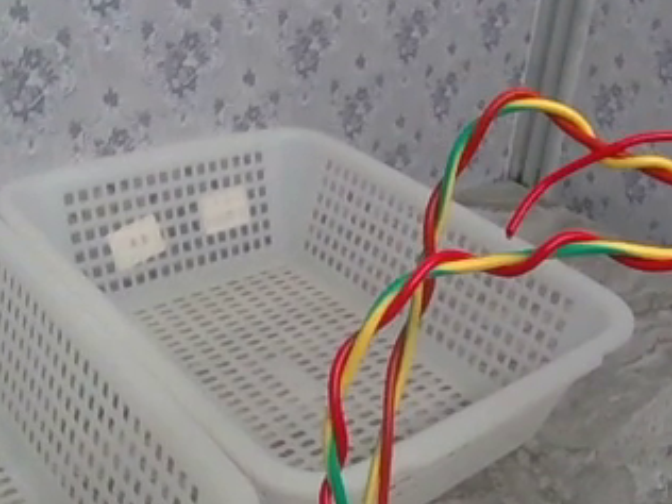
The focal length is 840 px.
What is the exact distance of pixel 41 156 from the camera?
59.2cm

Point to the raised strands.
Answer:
(339,458)

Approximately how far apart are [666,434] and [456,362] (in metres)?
0.152

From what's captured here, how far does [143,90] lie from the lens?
62.0 cm

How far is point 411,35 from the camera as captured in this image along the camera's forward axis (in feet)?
2.509

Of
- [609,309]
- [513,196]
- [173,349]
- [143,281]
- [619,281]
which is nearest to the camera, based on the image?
[609,309]

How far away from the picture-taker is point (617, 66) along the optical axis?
2.774 feet

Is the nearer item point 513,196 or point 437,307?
point 437,307

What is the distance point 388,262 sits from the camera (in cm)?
62.8

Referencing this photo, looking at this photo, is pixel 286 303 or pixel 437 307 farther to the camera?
pixel 286 303

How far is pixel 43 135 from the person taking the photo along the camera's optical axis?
58.7cm

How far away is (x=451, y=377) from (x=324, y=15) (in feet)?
1.039

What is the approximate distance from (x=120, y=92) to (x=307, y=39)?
0.166m

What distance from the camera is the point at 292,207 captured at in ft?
2.290

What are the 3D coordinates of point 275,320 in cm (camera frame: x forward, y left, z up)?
(62.3, 4.4, -5.1)

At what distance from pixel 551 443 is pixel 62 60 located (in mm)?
411

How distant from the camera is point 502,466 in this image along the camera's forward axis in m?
0.511

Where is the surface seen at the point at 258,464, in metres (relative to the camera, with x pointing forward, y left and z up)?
(0.352, 0.032, -0.090)
